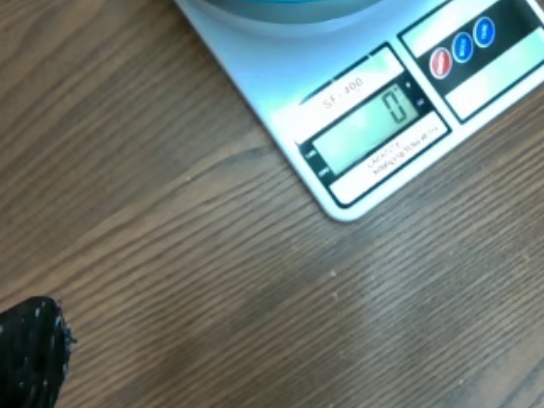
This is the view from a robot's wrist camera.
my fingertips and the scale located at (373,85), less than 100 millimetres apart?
No.
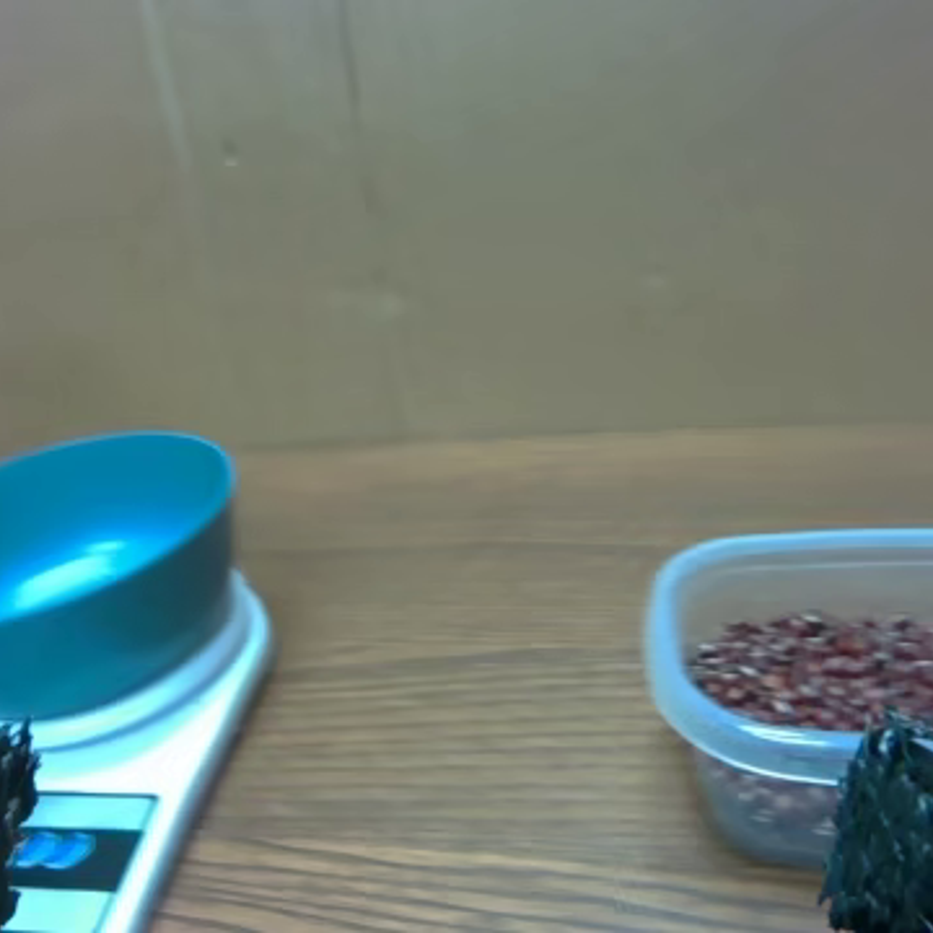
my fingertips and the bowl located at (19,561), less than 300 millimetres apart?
No.
